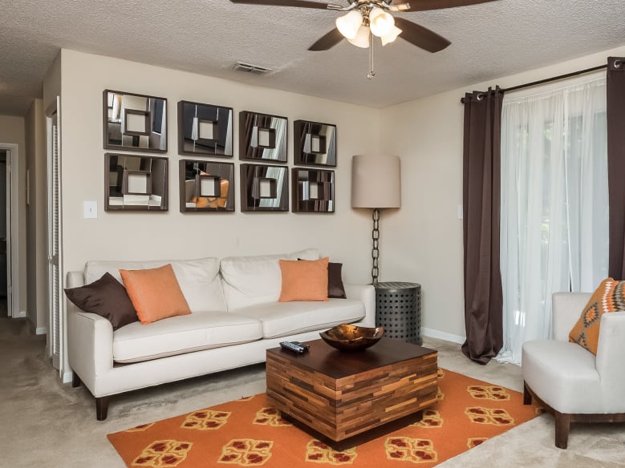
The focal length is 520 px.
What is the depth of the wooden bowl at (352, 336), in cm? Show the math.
Opposite edges: (319, 334), (380, 339)
True size ≈ 34.3 cm
Size in the image = √((380 - 319)² + (339 - 334)²) = 61 px
Distance = focal length · true size / size in the image = 520 · 34.3 / 61 = 292.4 cm
